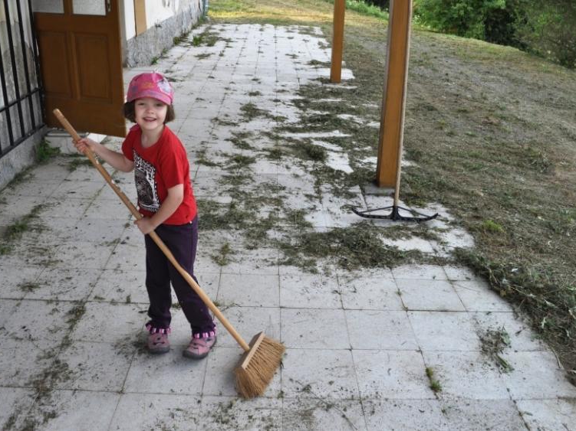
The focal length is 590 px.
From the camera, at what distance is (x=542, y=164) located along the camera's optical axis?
6.12 meters

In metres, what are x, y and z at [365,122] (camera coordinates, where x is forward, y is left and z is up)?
(7.33, -0.97, 1.16)

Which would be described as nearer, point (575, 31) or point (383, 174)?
point (383, 174)

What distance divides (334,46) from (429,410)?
24.5ft

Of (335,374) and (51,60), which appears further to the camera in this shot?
(51,60)

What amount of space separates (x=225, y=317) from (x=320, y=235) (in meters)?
1.24

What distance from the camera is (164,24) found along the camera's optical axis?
11399mm

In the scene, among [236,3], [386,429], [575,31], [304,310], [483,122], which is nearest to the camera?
[386,429]

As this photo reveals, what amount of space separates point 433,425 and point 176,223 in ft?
4.82

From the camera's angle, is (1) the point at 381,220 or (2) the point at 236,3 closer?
(1) the point at 381,220

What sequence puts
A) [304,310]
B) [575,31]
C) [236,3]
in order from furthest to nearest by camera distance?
[236,3]
[575,31]
[304,310]

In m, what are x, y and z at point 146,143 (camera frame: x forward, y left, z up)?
(2.67, 0.64, 0.33)

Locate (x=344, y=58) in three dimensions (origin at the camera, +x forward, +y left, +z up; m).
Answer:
(11.80, -1.15, 3.17)

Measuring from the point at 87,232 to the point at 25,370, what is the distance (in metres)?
1.50

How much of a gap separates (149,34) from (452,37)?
33.3 feet

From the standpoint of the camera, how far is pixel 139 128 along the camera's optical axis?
2.73 m

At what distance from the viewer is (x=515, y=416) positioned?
266 cm

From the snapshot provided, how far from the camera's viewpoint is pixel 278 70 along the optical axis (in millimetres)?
10247

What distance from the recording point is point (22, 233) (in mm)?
4083

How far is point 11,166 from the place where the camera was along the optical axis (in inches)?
194

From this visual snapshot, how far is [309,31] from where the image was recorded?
50.2ft

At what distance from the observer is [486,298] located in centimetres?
359

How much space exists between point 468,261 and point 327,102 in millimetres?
4707
